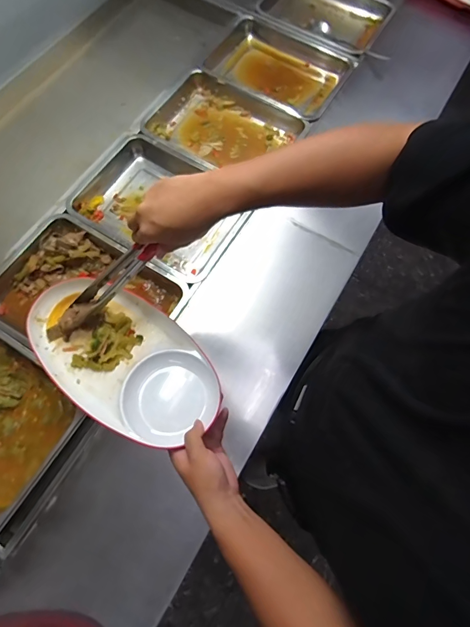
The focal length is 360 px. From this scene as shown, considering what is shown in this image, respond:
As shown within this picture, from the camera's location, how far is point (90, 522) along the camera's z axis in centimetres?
59.3

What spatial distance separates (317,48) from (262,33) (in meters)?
0.151

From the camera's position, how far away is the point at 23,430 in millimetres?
665

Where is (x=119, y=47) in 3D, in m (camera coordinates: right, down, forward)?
(-0.305, -0.701, 0.953)

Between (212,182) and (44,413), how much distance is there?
1.801ft

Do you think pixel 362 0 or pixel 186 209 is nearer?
pixel 186 209

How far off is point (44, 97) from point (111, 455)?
0.841 metres

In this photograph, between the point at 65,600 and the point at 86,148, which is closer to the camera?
the point at 65,600

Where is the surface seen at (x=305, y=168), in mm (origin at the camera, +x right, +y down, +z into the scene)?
(74, -152, 380)

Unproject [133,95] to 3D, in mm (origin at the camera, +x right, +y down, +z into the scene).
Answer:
(-268, -576, 954)

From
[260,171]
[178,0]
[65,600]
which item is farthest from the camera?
[178,0]

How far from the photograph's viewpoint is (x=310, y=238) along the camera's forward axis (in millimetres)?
774

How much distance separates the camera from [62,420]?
67.6 cm

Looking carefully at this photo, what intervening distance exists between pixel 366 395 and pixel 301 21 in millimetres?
1168

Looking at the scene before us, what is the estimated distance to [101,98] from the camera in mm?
912

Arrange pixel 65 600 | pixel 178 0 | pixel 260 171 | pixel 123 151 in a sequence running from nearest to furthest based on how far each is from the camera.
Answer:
pixel 260 171, pixel 65 600, pixel 123 151, pixel 178 0

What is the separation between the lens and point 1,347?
2.316 feet

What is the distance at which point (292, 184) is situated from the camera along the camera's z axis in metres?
0.390

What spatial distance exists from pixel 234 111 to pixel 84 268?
1.824 feet

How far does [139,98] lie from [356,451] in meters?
1.001

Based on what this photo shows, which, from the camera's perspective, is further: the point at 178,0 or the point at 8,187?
the point at 178,0

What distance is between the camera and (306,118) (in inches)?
34.38

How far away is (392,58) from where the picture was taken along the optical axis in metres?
0.934
